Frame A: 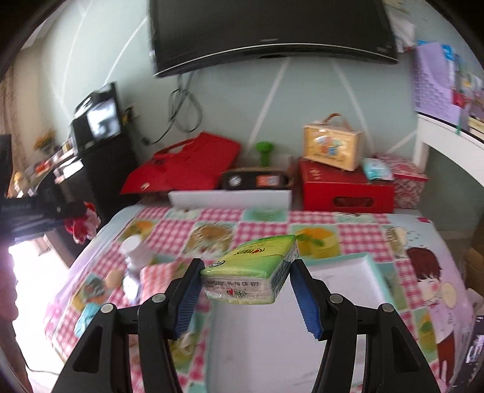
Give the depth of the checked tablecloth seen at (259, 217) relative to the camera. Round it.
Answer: It's roughly 48 cm from the lens.
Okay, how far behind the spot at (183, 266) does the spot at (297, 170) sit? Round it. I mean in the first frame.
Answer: My estimate is 38 cm.
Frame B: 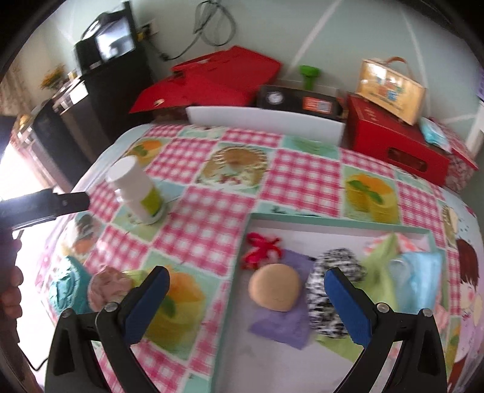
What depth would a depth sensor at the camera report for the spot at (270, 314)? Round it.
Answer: The spot at (270, 314) sits about 17 cm away.
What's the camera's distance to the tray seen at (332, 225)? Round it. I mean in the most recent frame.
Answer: 22 cm from the camera.
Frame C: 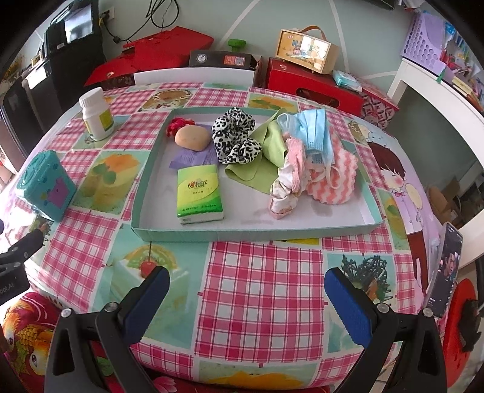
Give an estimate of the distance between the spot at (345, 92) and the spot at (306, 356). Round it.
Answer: Best guess: 68 cm.
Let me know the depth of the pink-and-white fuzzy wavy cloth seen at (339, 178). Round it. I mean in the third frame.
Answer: The pink-and-white fuzzy wavy cloth seen at (339, 178) sits about 21 cm away.
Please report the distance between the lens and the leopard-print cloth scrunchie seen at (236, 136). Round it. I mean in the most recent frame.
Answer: Close to 24 cm.
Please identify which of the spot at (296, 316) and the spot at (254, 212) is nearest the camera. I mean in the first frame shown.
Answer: The nearer one is the spot at (296, 316).
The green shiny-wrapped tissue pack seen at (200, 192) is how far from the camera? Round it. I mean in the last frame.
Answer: The depth is 19 cm.
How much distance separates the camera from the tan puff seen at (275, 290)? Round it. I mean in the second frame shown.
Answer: 17 cm, roughly.
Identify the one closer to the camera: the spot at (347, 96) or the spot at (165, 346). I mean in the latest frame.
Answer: The spot at (165, 346) is nearer the lens.
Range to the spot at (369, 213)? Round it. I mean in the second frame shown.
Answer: 24 cm or so.
